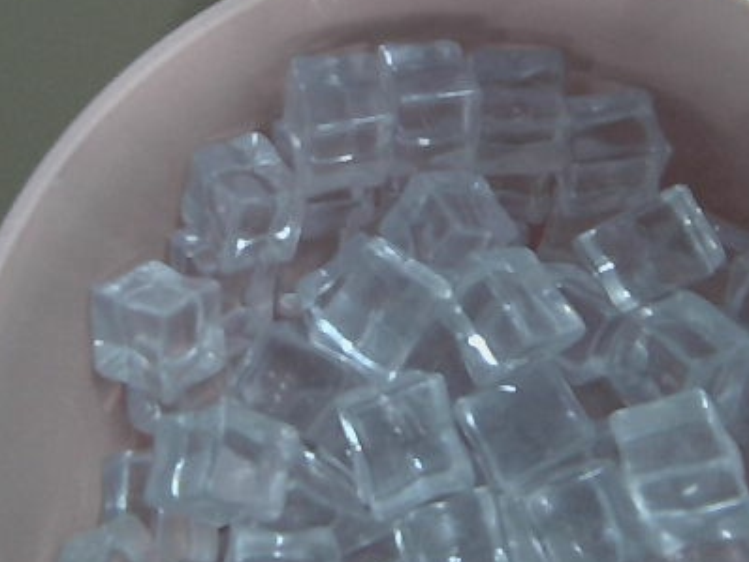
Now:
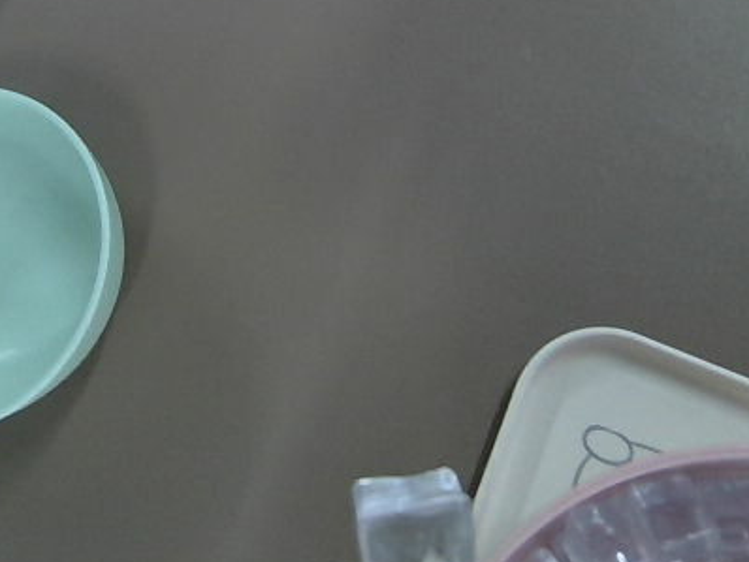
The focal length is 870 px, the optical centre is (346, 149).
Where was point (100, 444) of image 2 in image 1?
out of view
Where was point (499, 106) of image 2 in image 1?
out of view
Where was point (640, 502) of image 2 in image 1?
[389, 59]
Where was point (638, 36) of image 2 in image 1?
out of view
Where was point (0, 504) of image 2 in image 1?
out of view
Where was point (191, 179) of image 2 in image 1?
out of view
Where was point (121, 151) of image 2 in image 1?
out of view
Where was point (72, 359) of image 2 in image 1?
out of view
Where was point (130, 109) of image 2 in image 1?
out of view
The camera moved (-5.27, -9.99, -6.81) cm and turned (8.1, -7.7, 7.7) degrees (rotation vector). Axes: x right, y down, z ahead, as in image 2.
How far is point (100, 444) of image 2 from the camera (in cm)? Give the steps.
Same point in image 1: out of view, so can't triangulate
Depth ≈ 36.2 cm
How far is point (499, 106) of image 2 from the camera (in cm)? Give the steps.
Same point in image 1: out of view, so can't triangulate
Depth ≈ 36.5 cm
